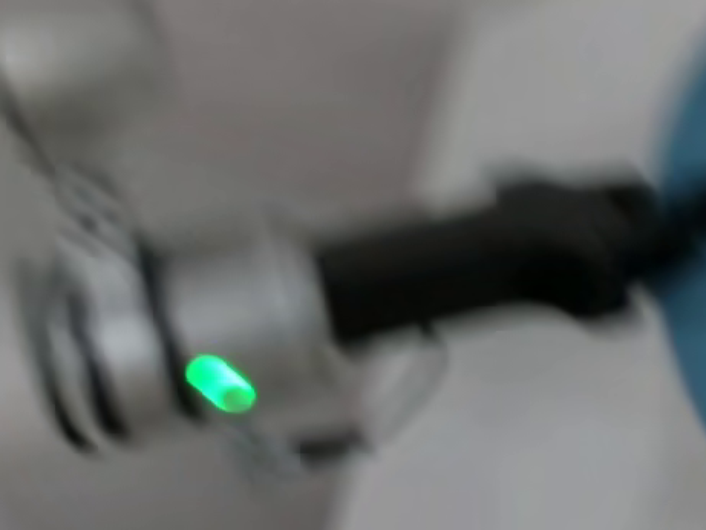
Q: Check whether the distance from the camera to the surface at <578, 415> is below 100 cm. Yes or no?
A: yes
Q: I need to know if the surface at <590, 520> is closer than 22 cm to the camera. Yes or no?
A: no
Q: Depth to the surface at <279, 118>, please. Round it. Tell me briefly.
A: Looks like 108 cm.
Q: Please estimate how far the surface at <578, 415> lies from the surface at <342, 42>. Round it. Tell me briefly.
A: Close to 45 cm.
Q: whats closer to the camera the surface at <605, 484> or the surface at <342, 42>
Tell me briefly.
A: Going with the surface at <605, 484>.
